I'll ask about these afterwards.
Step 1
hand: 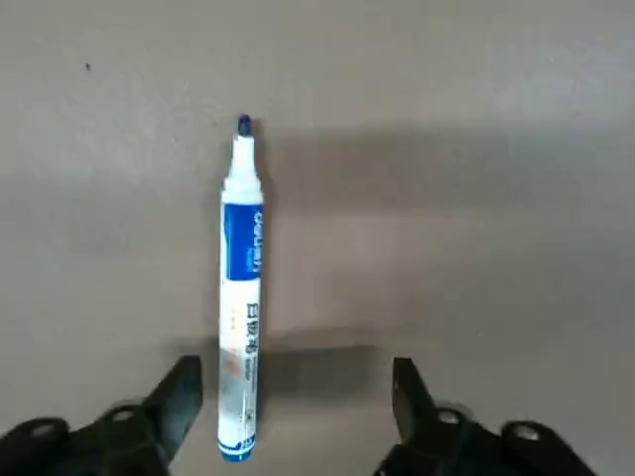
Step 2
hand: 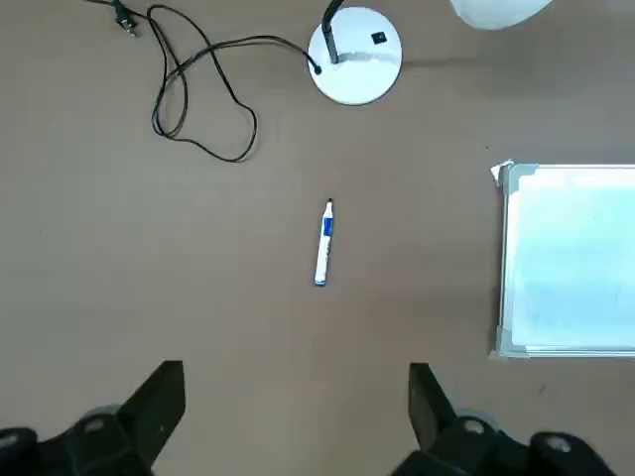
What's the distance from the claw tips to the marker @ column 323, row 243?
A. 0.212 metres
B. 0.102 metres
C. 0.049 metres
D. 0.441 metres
D. 0.441 metres

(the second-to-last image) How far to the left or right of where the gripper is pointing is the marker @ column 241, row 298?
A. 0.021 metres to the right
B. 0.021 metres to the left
B. 0.021 metres to the left

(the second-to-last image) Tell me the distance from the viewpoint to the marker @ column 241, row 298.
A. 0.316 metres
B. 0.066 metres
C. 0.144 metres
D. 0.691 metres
C. 0.144 metres

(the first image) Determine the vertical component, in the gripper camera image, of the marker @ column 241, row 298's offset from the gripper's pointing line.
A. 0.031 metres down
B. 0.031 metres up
B. 0.031 metres up

